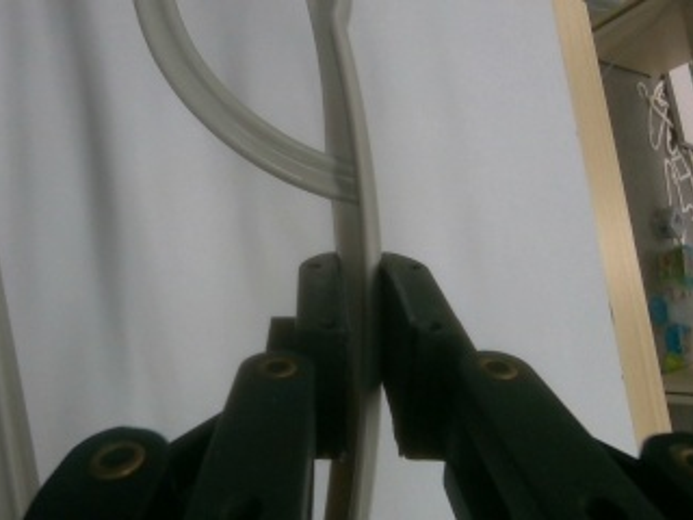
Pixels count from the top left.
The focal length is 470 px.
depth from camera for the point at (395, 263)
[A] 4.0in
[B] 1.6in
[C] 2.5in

[A]

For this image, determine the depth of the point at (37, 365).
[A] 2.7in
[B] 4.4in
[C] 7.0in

[C]

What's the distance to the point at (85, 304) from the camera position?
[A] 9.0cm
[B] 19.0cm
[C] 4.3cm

[B]

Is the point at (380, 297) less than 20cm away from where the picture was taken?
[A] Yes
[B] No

[A]

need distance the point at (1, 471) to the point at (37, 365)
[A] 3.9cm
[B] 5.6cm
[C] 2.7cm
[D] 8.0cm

[A]

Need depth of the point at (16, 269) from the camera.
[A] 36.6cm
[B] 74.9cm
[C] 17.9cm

[C]

